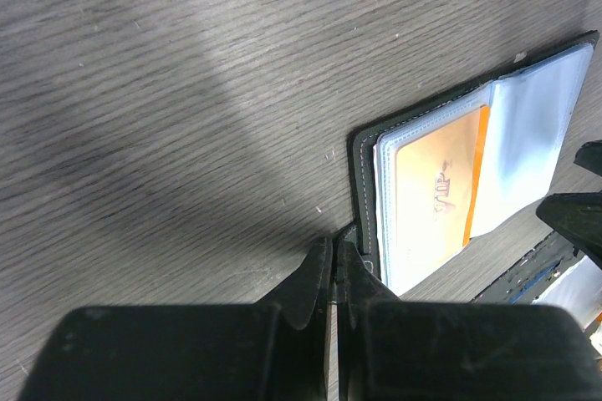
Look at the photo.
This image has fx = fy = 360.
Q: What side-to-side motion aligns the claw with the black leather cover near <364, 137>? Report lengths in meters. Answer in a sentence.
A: Relative to the jaws, the side-to-side position of the black leather cover near <364, 137> is 0.013 meters to the right.
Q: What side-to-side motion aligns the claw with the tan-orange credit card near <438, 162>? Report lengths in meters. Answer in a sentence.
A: Relative to the jaws, the side-to-side position of the tan-orange credit card near <438, 162> is 0.046 meters to the right.
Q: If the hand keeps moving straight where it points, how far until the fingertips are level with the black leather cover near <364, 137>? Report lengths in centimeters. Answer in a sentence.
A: The remaining forward travel before the fingers are even with the black leather cover near <364, 137> is 2.0 centimeters.
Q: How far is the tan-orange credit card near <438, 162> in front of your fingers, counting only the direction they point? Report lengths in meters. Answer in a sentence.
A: For the fingertips to be even with the tan-orange credit card near <438, 162>, the arm must advance 0.029 meters.
